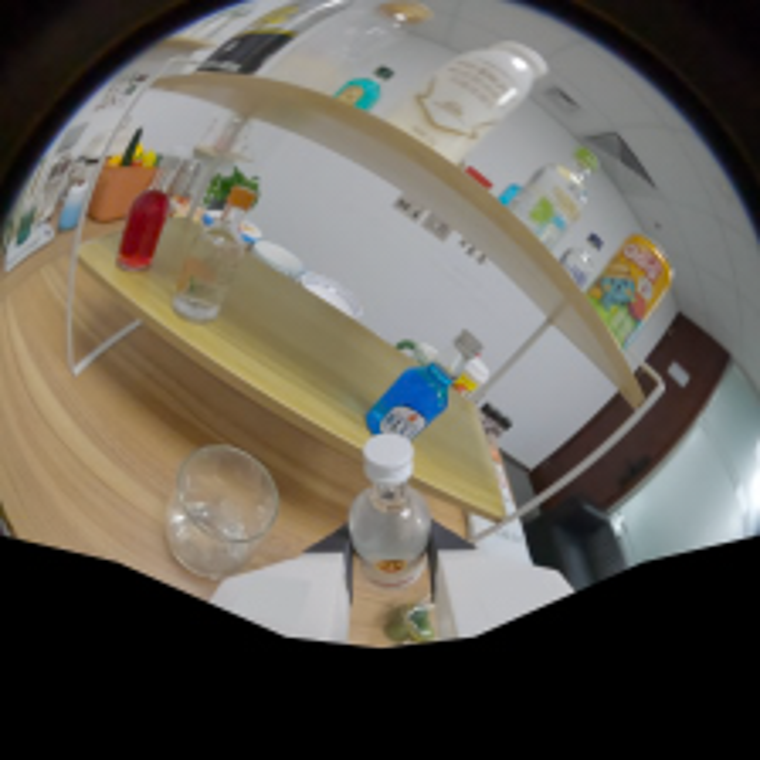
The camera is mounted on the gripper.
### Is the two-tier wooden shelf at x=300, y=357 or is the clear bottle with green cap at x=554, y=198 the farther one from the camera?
the two-tier wooden shelf

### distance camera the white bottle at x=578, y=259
227 mm

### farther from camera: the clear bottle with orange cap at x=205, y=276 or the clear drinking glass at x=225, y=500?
the clear drinking glass

